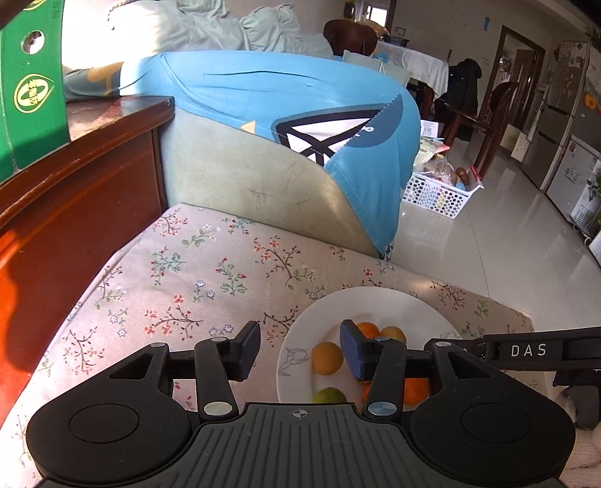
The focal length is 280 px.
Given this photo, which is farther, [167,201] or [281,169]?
[167,201]

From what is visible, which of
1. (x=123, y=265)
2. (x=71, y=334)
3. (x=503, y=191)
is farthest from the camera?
(x=503, y=191)

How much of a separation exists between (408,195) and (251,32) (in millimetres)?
928

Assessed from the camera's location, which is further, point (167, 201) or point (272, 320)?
point (167, 201)

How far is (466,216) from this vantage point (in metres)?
1.228

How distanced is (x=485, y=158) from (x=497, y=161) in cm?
121.6

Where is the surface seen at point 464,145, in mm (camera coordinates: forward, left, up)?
(2202, -1560, 1099)

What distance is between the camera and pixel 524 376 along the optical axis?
0.829 ft

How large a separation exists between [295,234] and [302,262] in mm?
48

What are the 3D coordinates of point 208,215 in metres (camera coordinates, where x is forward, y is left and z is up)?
(0.364, 0.126, 0.060)

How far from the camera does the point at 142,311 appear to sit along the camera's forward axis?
257 millimetres

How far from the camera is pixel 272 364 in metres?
0.244

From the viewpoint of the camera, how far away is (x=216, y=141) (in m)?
0.313

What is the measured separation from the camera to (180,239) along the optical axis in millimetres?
335

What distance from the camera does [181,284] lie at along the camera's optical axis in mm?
288

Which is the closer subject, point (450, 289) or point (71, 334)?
point (71, 334)

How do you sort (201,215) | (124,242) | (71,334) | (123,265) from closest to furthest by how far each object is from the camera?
(71,334) < (123,265) < (124,242) < (201,215)

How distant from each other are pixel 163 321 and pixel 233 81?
0.876ft

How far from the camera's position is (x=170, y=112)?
29.5 centimetres

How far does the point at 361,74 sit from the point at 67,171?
299 millimetres

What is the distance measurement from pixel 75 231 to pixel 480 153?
240.2 centimetres

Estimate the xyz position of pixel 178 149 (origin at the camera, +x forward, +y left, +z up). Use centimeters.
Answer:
(33.2, 16.6, 14.9)

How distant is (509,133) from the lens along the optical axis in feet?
8.675
